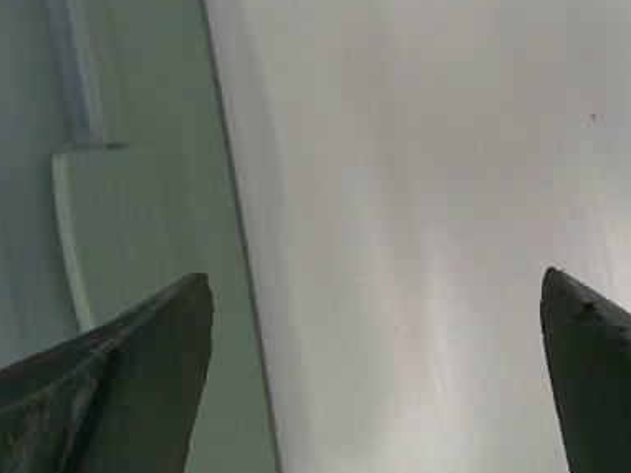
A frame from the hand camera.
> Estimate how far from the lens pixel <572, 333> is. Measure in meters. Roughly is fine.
Maybe 0.12 meters.
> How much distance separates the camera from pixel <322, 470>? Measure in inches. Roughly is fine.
Close to 17 inches.
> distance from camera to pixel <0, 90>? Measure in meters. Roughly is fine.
That's 0.32 meters.
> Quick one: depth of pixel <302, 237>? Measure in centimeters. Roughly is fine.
41 centimeters, roughly.
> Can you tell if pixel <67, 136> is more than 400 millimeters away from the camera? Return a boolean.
False
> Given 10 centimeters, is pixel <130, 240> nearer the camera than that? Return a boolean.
False
